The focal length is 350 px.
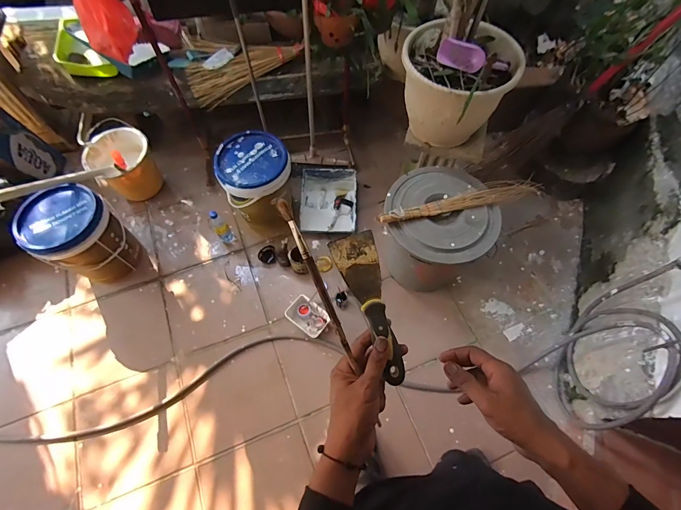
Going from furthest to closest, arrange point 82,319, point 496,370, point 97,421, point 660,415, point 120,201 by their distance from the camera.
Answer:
point 120,201 > point 82,319 > point 97,421 > point 660,415 > point 496,370

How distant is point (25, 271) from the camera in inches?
63.70

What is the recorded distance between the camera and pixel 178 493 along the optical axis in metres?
1.206

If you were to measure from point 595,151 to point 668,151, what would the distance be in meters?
0.251

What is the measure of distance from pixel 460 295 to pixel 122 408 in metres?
1.416

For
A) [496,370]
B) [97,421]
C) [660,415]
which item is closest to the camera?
[496,370]

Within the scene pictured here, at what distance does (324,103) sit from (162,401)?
1464mm

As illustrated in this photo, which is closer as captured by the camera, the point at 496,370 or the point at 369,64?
the point at 496,370

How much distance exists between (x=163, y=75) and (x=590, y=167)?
192.0 centimetres

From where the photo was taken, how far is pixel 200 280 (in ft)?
4.998

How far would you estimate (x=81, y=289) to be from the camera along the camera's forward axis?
4.867 feet

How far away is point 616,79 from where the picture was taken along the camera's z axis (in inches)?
56.47

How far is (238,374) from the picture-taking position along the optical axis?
4.457 feet

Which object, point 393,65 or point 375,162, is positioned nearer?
point 393,65

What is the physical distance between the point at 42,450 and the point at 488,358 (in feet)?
5.216

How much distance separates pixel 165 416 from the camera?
51.29 inches

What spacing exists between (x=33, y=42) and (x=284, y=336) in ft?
5.077

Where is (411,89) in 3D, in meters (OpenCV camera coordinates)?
(0.246, -0.572, 1.190)

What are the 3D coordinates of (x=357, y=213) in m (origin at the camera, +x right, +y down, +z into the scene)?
(0.083, -0.200, 1.650)

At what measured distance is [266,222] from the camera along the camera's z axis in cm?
158.5

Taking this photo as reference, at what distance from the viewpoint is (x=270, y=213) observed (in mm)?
1566

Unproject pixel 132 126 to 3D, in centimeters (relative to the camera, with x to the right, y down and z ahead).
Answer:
(-94.0, -58.2, 155.8)

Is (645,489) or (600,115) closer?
(645,489)
